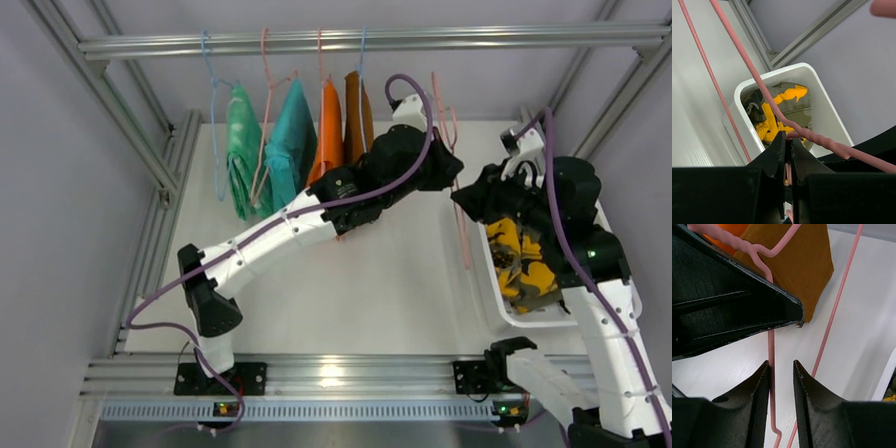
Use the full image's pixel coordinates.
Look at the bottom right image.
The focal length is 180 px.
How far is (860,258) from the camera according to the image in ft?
1.785

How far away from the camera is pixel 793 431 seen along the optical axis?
0.423m

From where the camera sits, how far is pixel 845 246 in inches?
22.66

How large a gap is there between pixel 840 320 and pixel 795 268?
208 millimetres

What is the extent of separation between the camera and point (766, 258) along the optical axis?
27.9 centimetres

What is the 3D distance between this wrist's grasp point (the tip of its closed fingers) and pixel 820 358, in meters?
0.329

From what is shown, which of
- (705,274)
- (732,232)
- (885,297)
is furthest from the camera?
(885,297)

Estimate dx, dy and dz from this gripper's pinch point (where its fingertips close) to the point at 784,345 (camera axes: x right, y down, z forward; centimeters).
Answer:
(0.4, 0.5, 36.1)

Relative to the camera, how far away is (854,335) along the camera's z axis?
0.466m

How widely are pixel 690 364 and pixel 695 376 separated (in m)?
0.045

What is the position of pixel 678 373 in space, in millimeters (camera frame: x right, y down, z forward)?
(-334, 119, 575)

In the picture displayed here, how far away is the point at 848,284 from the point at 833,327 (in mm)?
140

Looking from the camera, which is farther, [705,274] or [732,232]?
[732,232]

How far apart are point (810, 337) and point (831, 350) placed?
2.69 inches

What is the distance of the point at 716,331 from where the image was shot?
4.11 inches

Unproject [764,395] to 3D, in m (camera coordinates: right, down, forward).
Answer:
(-0.011, 0.034, 0.105)

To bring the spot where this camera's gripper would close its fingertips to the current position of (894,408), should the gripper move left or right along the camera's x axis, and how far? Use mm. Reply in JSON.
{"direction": "right", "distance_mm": 22}

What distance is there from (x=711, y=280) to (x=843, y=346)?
16.50 inches

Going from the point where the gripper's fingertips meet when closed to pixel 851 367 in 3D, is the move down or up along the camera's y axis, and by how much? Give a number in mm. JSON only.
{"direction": "down", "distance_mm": 55}

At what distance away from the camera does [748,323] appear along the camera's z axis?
107 millimetres

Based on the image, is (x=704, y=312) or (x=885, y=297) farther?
(x=885, y=297)

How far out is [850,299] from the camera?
505 millimetres

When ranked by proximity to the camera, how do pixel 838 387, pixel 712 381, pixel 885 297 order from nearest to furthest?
pixel 838 387 < pixel 885 297 < pixel 712 381

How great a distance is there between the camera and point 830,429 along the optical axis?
0.158ft

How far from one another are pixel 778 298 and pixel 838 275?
0.494 metres

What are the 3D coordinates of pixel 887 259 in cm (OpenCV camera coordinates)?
(29.6, -22.1, 51.9)

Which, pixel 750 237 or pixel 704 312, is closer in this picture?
pixel 704 312
